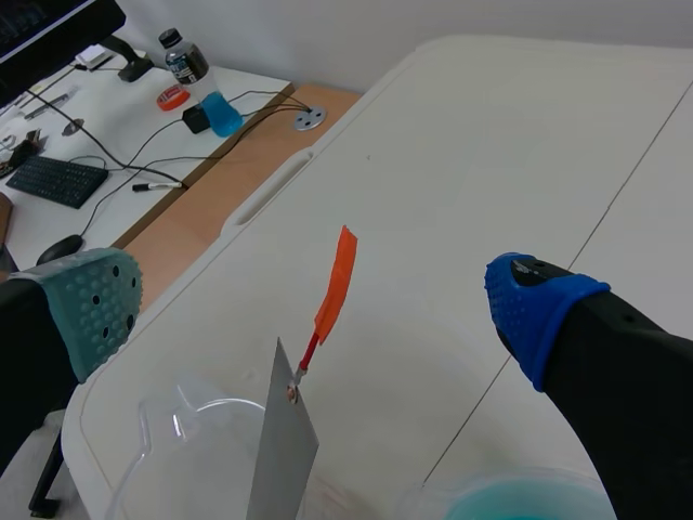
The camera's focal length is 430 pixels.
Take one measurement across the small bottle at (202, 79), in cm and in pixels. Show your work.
Actual size: about 5.6 cm
Endpoints: (188, 89), (211, 74)
Size in pixels = sqrt((211 - 188)^2 + (89 - 74)^2) = 27 px
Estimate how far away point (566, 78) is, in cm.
37.3
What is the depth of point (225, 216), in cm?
76.7
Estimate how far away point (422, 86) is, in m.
0.433
